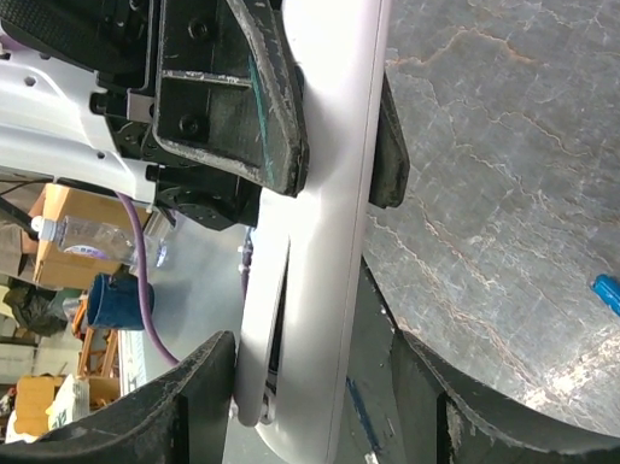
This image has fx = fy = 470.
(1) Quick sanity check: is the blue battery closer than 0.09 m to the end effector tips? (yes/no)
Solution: No
